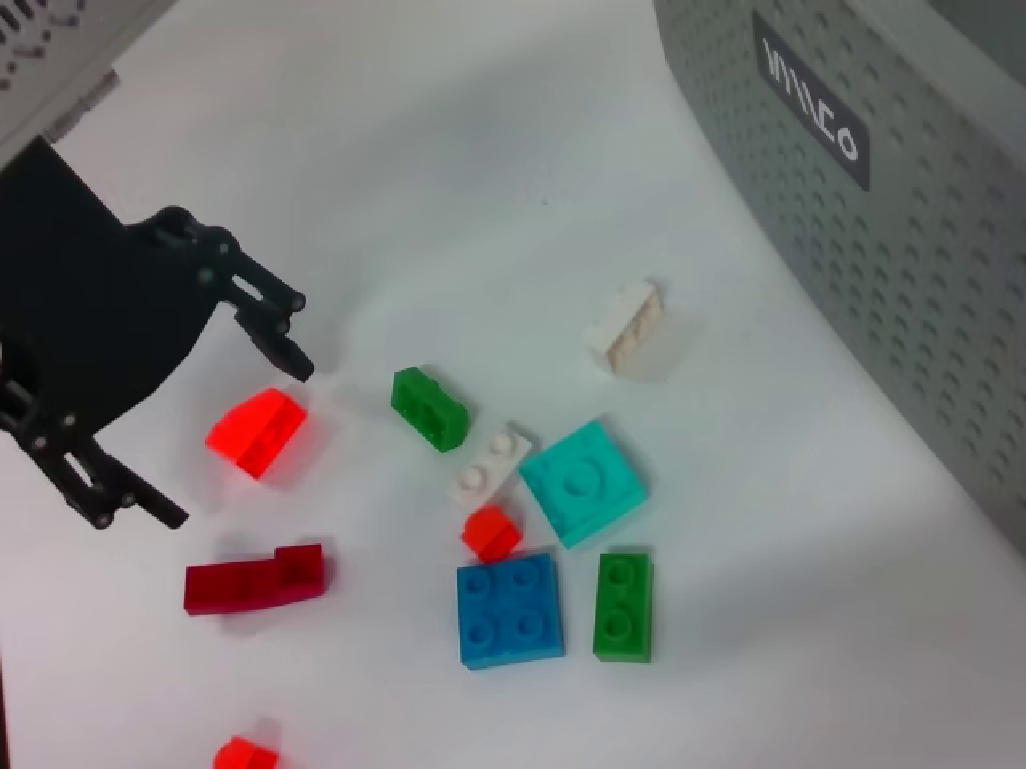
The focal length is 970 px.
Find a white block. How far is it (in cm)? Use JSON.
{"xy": [618, 335], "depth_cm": 33.4}
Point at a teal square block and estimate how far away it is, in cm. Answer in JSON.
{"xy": [582, 481], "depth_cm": 31.8}
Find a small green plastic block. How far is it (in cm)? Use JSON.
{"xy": [436, 415], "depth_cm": 34.3}
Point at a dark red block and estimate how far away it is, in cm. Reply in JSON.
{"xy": [244, 585], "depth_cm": 33.2}
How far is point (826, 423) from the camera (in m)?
0.314
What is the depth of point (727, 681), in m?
0.285
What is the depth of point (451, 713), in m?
0.303
